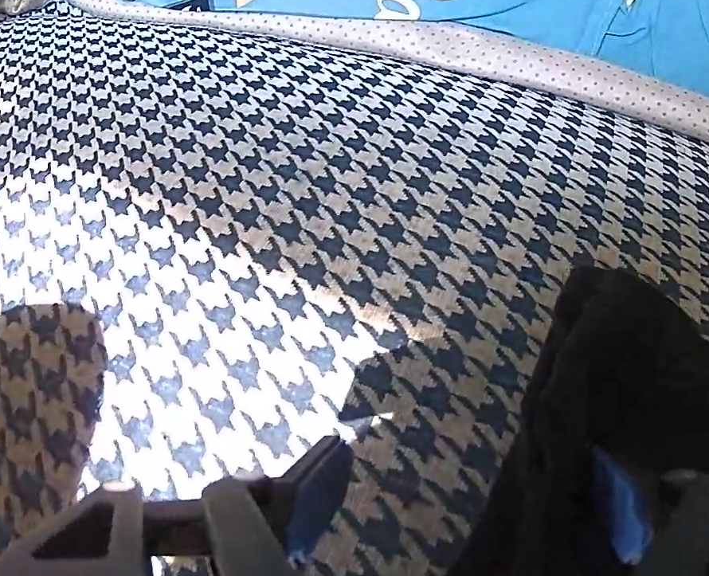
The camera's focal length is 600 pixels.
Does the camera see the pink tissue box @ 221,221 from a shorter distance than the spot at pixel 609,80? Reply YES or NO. I don't see any pink tissue box in this image.
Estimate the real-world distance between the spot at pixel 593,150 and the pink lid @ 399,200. I don't see any pink lid in this image.
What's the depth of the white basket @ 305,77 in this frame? I can't tell, because I don't see any white basket.
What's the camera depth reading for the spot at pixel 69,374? 9.1 inches, roughly.
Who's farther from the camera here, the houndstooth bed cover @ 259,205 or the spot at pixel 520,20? The more distant is the spot at pixel 520,20.
